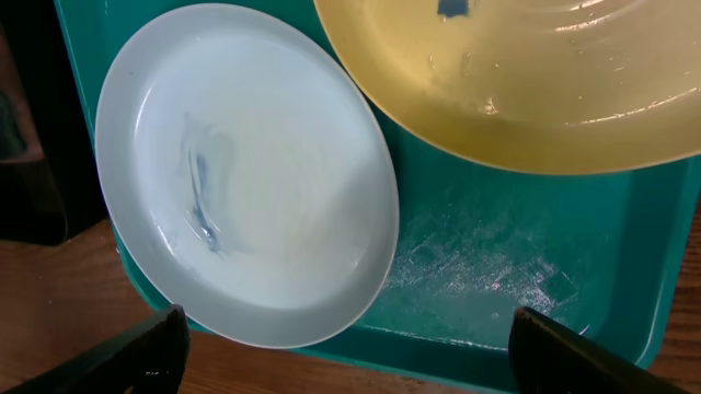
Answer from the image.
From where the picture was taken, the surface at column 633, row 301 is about one hundred fifty millimetres away.
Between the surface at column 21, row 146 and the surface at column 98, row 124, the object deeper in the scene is the surface at column 21, row 146.
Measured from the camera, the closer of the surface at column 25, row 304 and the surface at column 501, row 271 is the surface at column 501, row 271.
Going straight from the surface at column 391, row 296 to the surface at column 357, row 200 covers fifty-seven millimetres.
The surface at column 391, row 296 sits one hundred ninety-five millimetres from the camera.
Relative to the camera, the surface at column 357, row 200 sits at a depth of one hundred eighty-three millimetres.
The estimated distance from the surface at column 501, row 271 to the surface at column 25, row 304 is four hundred six millimetres.
